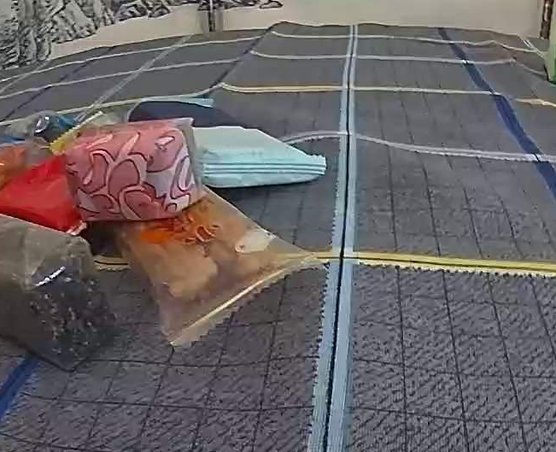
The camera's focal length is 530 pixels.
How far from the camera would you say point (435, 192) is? 24.2 centimetres
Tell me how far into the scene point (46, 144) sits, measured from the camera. 32.2 centimetres
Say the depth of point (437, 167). 26.4 centimetres
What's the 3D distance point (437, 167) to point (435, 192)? 2.8 centimetres
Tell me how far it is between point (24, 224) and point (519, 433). 17.8 centimetres
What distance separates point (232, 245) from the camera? 18.6 centimetres
